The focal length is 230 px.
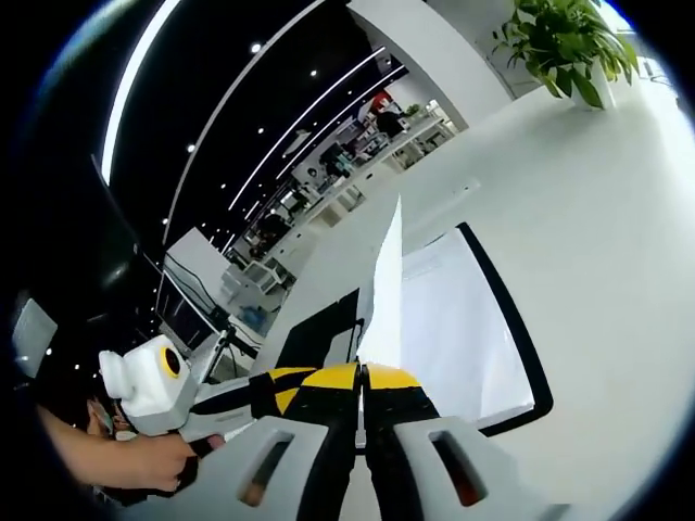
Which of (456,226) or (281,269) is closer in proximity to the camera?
(456,226)

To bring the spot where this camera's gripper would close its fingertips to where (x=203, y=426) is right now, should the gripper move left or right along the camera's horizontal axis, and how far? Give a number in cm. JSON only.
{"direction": "left", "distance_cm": 12.4}

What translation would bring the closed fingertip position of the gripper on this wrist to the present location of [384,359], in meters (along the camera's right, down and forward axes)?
(0.013, -0.005, 0.004)

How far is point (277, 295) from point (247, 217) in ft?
9.71

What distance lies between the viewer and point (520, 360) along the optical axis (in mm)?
140

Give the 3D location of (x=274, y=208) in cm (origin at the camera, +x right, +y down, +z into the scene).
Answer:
(-211.4, -144.3, 545.8)

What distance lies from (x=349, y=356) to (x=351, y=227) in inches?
25.92

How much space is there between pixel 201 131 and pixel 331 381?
3.38 metres

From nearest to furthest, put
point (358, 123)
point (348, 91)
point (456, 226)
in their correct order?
1. point (456, 226)
2. point (358, 123)
3. point (348, 91)

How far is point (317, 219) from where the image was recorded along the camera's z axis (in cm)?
292.1

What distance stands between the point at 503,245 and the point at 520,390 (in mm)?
190

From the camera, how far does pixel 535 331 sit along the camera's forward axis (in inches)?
5.97

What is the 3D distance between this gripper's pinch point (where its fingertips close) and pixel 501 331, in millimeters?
134

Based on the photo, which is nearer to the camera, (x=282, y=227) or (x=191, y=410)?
(x=191, y=410)

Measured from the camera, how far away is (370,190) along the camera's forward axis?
236.0 cm

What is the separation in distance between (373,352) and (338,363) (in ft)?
0.75

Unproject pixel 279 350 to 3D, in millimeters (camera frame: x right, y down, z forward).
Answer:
(-201, 219, 542)

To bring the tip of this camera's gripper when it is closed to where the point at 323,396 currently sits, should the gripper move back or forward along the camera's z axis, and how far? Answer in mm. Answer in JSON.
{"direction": "back", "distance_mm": 50}

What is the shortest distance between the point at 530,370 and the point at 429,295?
0.554ft

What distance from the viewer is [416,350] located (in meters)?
0.23

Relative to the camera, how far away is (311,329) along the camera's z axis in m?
0.49

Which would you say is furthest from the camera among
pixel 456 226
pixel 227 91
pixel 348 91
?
pixel 348 91

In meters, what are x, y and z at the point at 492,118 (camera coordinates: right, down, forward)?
(0.549, -0.596, 0.669)

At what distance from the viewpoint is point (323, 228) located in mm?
2915

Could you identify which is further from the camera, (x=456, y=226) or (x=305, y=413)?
(x=456, y=226)

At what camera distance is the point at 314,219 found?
2872 millimetres

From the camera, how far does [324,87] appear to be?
3.82 m
